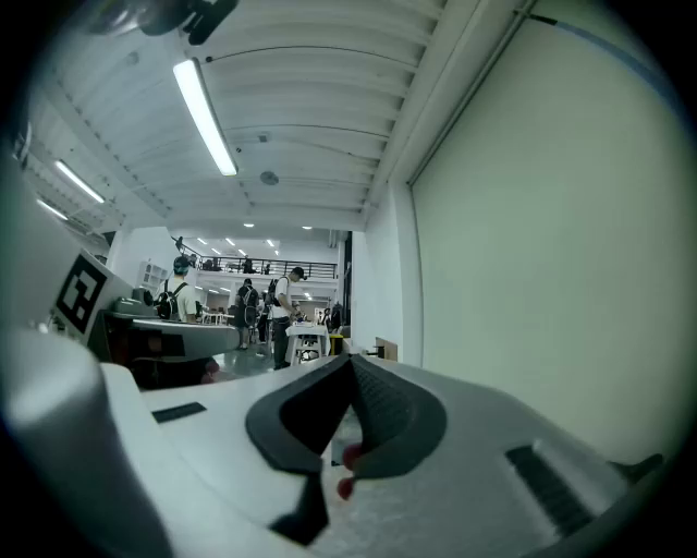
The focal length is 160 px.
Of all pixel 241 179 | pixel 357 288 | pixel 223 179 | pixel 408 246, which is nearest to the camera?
pixel 408 246

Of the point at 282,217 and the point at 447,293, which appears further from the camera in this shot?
the point at 282,217

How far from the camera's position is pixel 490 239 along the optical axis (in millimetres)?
686

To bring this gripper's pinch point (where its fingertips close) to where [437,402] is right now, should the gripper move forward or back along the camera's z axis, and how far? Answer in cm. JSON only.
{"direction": "back", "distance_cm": 5.9}

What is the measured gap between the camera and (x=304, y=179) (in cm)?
195.1

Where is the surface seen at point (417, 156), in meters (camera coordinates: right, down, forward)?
(0.624, -1.091, 1.290)

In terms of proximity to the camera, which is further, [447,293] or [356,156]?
[356,156]

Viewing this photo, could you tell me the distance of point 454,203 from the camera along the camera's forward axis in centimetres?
95.9

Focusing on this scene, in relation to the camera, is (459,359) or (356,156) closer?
(459,359)

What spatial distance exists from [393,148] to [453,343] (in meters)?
1.74

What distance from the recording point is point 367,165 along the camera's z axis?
176.3cm

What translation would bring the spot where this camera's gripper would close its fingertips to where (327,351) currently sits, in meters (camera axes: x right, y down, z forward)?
(-0.366, 1.173, 2.248)

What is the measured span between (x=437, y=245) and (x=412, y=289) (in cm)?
40.2

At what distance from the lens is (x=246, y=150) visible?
54.84 inches

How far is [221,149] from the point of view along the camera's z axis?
3.311 feet

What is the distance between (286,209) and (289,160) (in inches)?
37.60

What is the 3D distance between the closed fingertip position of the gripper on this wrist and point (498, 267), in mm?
900

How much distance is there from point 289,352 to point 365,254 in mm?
2123

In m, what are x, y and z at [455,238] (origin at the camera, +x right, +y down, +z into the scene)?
(0.683, -0.222, 0.952)

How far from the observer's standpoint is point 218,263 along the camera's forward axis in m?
4.00

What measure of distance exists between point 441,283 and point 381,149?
1.54 metres

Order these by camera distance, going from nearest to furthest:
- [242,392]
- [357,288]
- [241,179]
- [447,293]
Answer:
[242,392], [447,293], [241,179], [357,288]

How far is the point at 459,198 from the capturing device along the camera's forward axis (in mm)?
912

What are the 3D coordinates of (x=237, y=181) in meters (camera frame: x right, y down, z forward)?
(-1.564, -1.249, 1.813)

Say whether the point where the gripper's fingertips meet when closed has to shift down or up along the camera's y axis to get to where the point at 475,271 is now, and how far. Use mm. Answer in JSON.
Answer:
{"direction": "up", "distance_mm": 53}

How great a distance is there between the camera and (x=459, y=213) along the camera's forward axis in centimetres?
92.0

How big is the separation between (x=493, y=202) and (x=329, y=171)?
1.82 metres
